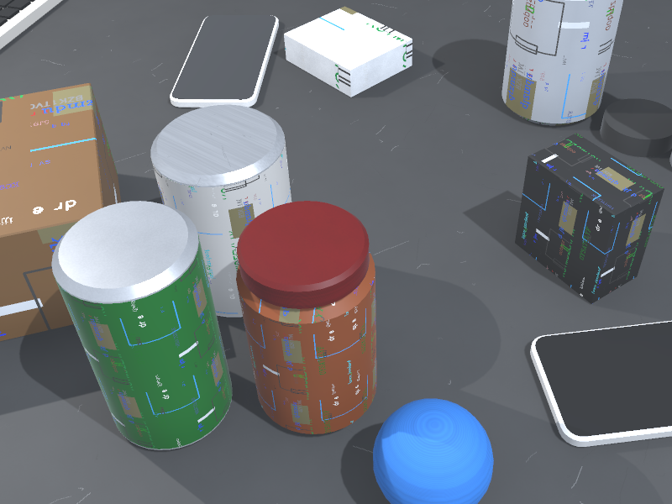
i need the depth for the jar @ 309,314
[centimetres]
about 35.0 cm

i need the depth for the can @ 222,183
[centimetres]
about 40.6 cm

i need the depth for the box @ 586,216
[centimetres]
about 44.6 cm

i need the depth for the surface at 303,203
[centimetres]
about 38.0 cm

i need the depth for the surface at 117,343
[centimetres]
about 35.1 cm

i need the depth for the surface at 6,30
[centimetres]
about 74.2 cm

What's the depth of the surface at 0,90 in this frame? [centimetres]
about 68.8 cm

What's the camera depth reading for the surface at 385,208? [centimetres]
about 54.9 cm

